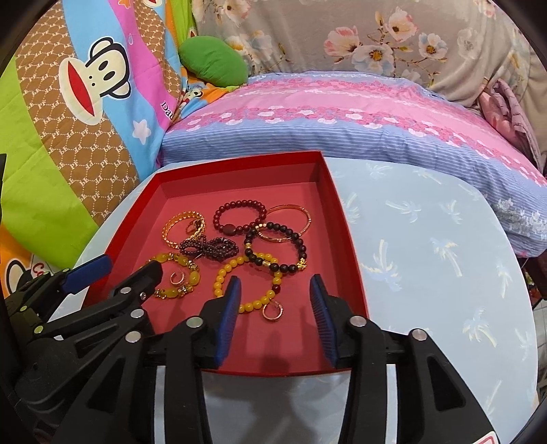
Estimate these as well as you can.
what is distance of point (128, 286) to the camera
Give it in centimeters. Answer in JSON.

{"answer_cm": 10.3}

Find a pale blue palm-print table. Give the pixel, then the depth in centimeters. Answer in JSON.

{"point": [427, 239], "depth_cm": 19.3}

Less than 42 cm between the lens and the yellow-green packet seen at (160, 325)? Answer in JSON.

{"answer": null}

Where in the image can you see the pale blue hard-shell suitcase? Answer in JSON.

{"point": null}

